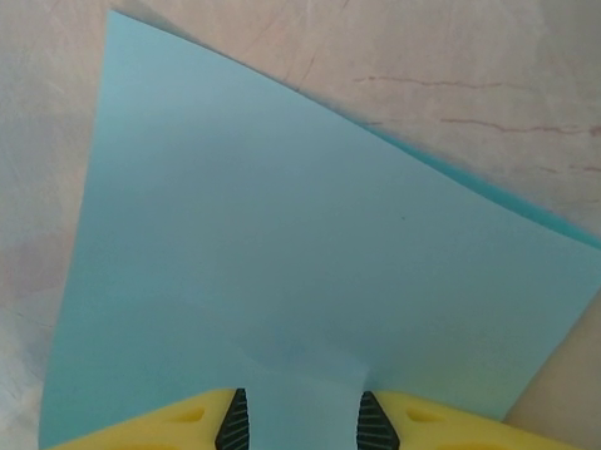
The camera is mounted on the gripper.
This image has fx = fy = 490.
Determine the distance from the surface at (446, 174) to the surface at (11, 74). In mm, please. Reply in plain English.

The distance from the surface at (446, 174) to the surface at (11, 74) is 110 mm.

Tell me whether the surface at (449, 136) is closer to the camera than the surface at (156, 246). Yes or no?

yes

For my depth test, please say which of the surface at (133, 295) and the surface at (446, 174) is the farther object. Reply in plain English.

Of the pair the surface at (133, 295) and the surface at (446, 174), the one farther out is the surface at (133, 295).

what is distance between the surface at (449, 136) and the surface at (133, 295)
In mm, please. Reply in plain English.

The segment joining the surface at (449, 136) and the surface at (133, 295) has a length of 87 mm.

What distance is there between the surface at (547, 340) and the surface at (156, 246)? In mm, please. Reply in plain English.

A string stretched from the surface at (547, 340) to the surface at (156, 246) would measure 80 mm.

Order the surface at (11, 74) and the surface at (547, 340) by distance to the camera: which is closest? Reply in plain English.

Between the surface at (11, 74) and the surface at (547, 340), the one that comes first in depth is the surface at (547, 340).

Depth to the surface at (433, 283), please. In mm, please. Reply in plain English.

The camera sees the surface at (433, 283) at a depth of 77 mm.

